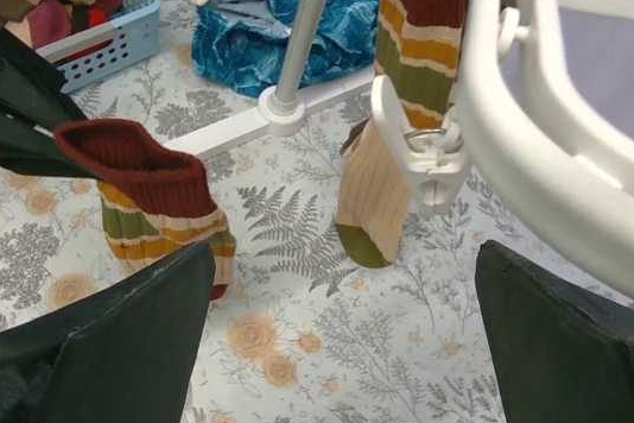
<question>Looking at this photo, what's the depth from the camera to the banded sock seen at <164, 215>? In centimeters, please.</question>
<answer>25.6 centimetres.</answer>
